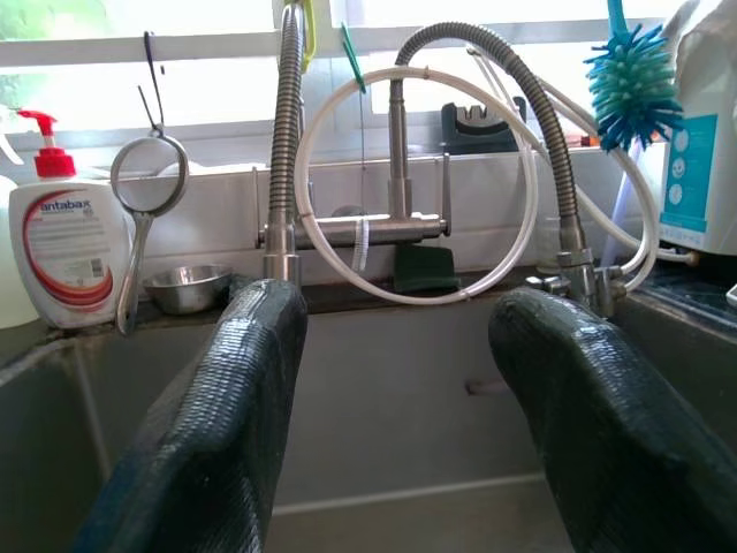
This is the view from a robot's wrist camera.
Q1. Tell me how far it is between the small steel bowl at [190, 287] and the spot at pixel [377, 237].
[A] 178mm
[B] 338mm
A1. [A] 178mm

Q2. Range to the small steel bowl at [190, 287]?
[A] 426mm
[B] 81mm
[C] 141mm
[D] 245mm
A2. [A] 426mm

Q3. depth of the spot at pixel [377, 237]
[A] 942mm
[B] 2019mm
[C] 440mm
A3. [C] 440mm

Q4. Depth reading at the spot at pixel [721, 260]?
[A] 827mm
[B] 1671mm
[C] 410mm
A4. [C] 410mm

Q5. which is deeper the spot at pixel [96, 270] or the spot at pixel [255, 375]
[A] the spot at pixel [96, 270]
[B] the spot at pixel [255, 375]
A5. [A] the spot at pixel [96, 270]

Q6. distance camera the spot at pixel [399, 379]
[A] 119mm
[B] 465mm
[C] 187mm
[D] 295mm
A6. [B] 465mm

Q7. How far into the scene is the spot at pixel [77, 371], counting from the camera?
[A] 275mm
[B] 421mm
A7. [B] 421mm

